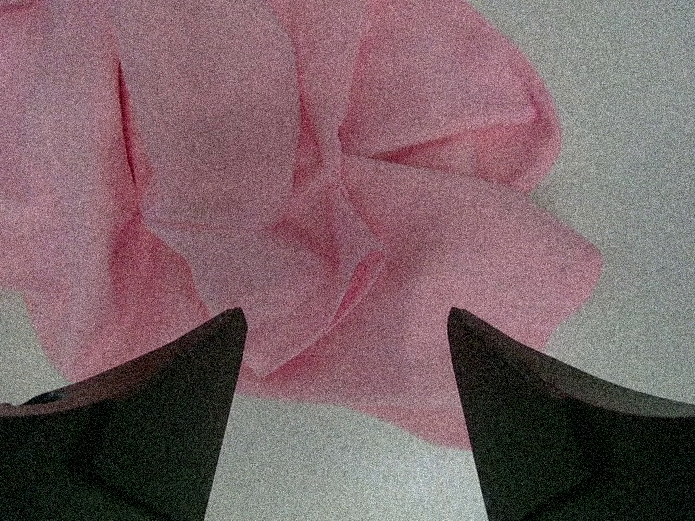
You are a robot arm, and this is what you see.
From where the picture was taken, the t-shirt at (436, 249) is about 224 mm away.
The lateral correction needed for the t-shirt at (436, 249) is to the right.
